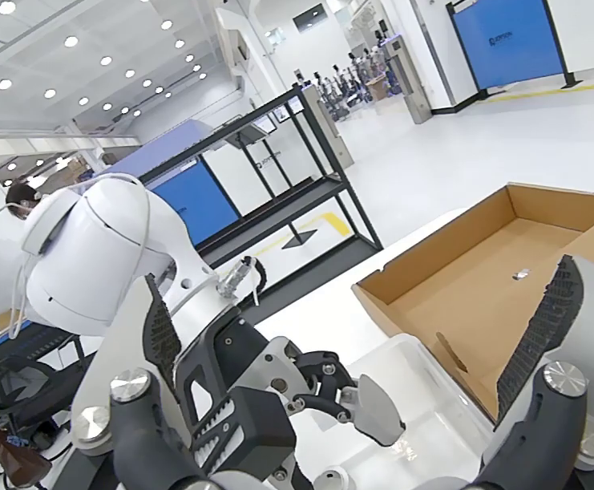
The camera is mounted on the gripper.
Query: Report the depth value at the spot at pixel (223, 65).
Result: 600.6 cm
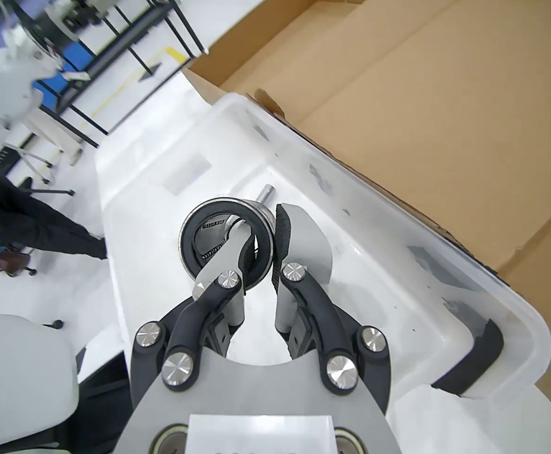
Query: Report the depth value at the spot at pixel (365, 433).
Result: 5.2 cm
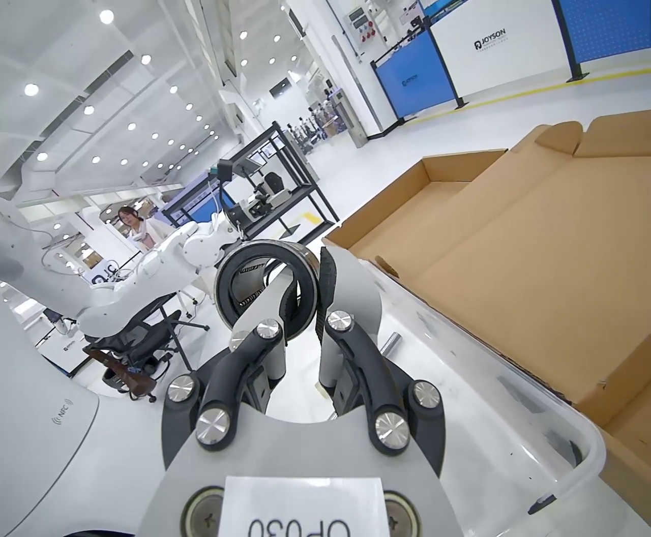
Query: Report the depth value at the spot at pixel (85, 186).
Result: 503.6 cm
